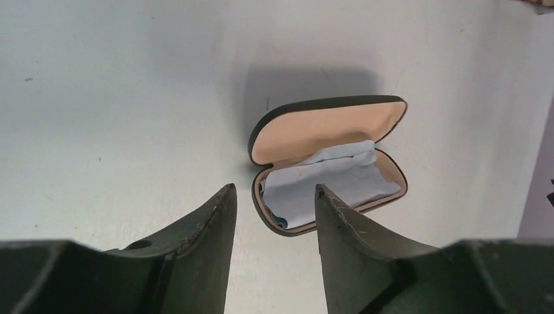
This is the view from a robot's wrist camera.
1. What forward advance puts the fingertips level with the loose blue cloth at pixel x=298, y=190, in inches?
2.0in.
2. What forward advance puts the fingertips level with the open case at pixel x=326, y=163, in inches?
3.0in.
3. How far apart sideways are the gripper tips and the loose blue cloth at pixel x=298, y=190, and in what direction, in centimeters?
Right: 1.9cm.
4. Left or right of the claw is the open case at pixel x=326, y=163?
Right.
